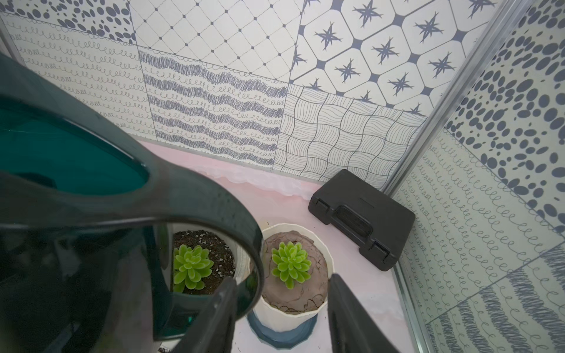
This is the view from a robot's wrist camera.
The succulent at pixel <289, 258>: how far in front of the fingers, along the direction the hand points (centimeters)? 15.5
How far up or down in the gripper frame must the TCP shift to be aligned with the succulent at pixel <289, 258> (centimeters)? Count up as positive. -15.7
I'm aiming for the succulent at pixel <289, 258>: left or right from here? right
